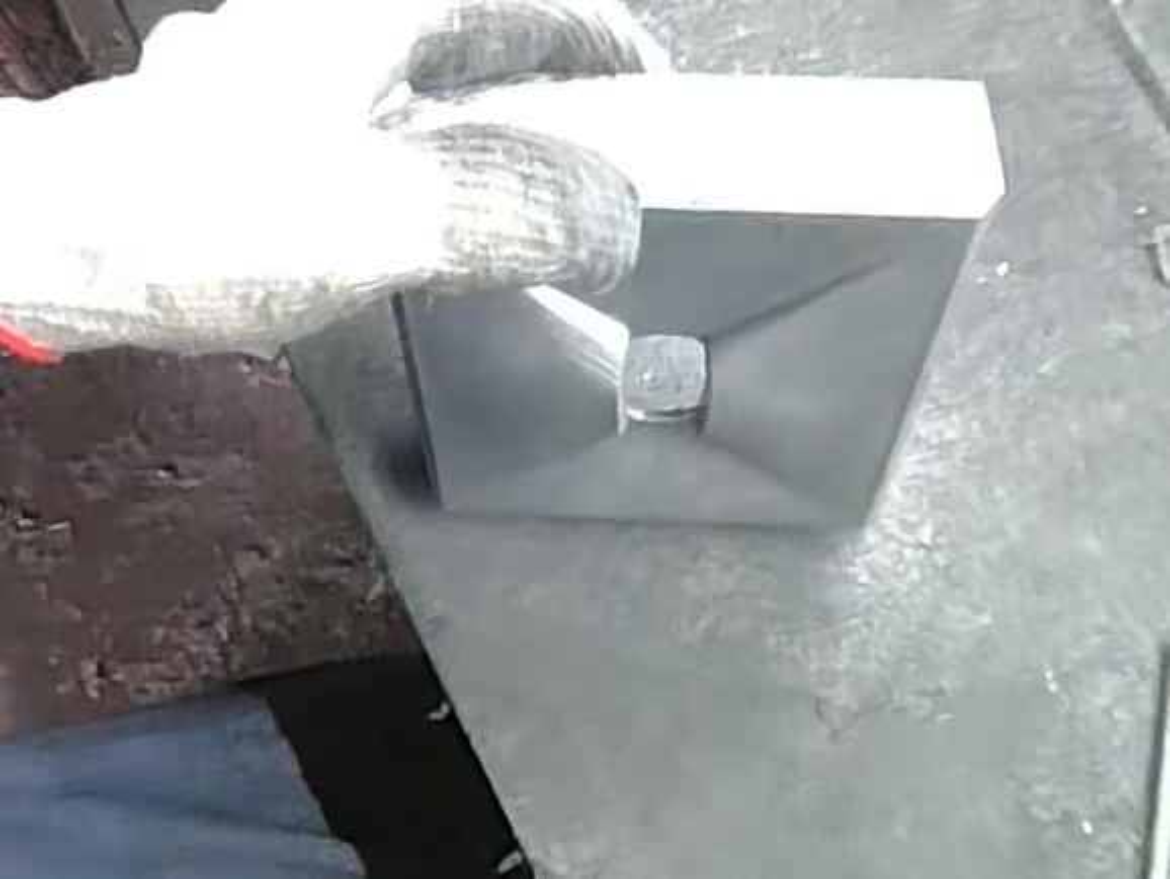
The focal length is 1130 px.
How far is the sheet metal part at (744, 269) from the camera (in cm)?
28.6
